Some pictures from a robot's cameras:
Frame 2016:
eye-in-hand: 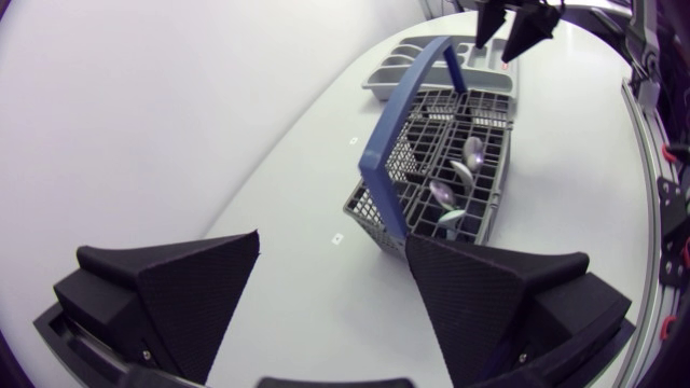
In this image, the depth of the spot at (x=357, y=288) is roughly 32 cm.
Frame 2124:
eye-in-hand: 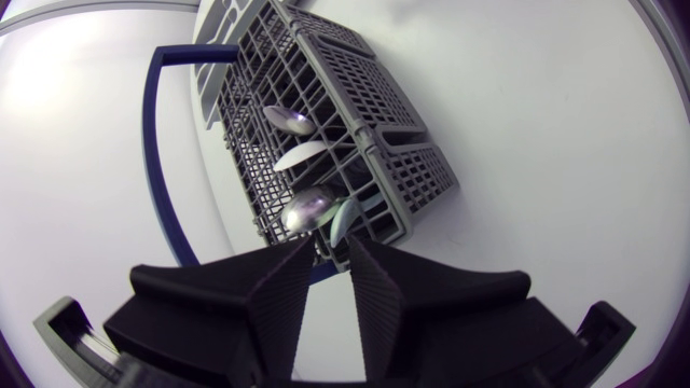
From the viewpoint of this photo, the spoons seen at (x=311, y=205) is 13 cm away.
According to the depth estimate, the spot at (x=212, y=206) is 65 cm from the camera.
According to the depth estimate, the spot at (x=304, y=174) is 17 cm from the camera.
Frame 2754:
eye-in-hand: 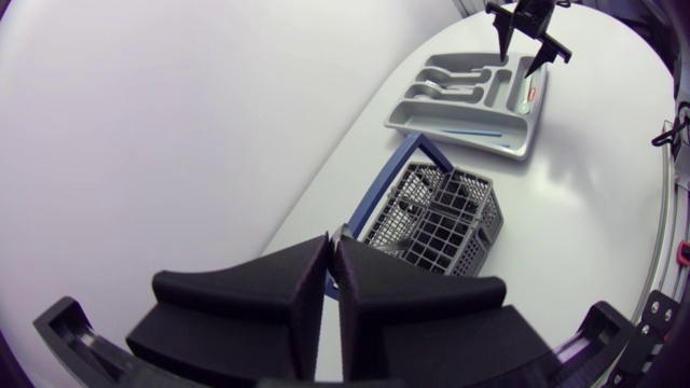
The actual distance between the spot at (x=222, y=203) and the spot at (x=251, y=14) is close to 58 cm.
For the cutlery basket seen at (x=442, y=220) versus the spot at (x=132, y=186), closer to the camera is the cutlery basket seen at (x=442, y=220).
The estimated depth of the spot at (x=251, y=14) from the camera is 58 cm.
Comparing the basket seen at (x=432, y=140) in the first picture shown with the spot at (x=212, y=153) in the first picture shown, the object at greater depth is the spot at (x=212, y=153) in the first picture shown.
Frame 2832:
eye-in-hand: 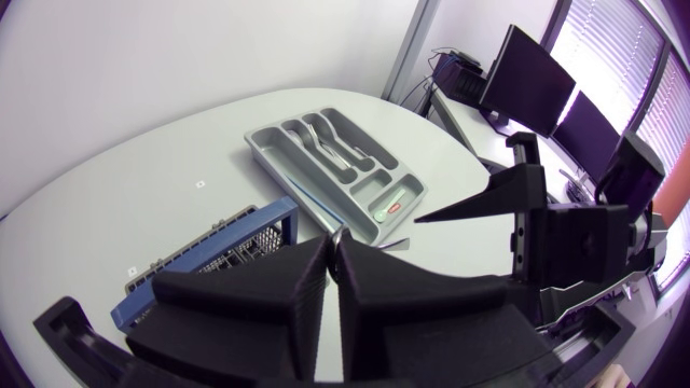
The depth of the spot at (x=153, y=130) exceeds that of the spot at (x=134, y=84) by 10 cm.
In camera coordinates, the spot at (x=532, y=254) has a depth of 12 cm.
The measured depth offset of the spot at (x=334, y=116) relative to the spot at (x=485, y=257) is 18 cm.
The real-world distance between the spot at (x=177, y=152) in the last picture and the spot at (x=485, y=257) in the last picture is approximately 79 cm.
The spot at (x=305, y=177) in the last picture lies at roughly 54 cm from the camera.
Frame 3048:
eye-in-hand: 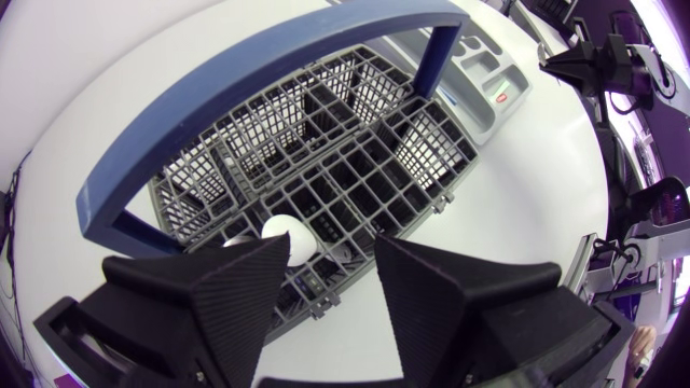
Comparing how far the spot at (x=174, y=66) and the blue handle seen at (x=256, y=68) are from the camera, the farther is the spot at (x=174, y=66).
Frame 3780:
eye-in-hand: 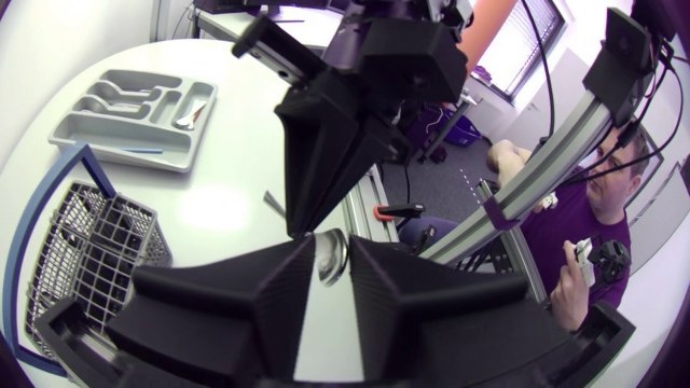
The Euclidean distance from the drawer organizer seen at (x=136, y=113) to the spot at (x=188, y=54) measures 38 cm.
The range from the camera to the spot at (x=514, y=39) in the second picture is 14 cm.
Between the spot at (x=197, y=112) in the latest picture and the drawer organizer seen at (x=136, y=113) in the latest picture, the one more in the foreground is the drawer organizer seen at (x=136, y=113) in the latest picture.
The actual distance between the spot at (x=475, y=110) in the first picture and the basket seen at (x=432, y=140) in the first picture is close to 7 cm.
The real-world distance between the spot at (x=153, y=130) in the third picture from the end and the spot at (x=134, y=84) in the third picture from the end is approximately 15 cm.
